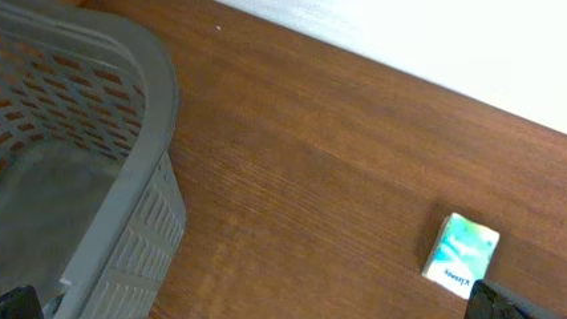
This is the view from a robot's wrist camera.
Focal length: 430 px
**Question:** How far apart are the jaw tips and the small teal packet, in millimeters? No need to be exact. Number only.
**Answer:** 431

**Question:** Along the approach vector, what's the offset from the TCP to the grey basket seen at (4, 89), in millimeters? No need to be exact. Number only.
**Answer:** 345

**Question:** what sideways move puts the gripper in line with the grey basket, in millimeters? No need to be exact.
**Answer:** left by 256

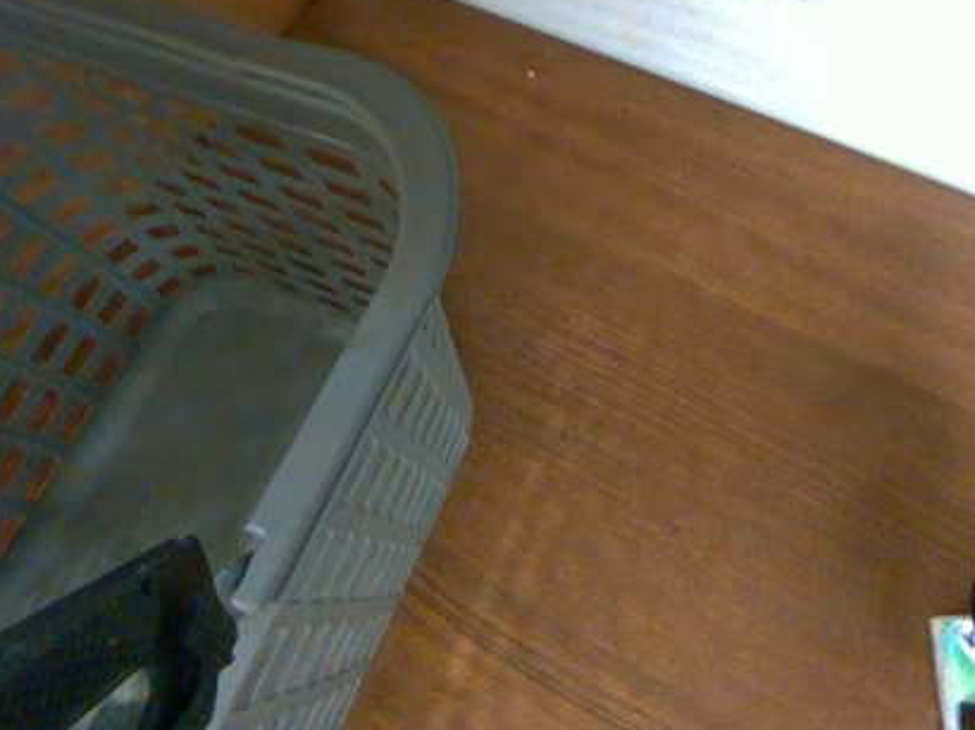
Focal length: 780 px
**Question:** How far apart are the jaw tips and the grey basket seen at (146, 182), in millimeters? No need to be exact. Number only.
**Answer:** 433

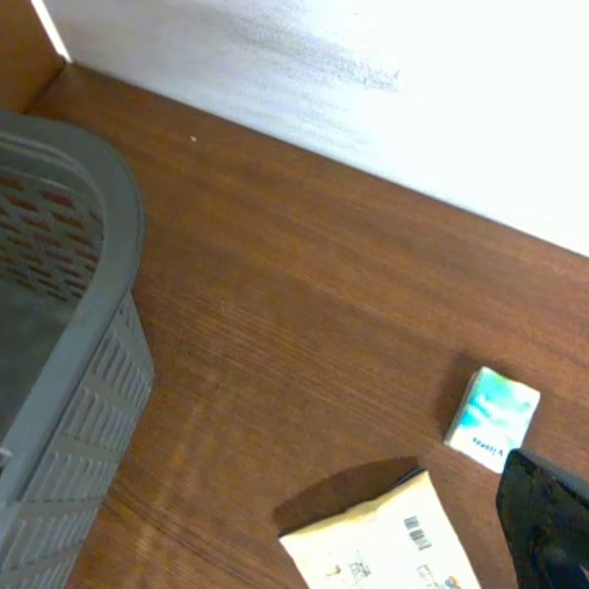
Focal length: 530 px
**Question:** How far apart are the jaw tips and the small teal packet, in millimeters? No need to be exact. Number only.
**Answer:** 431

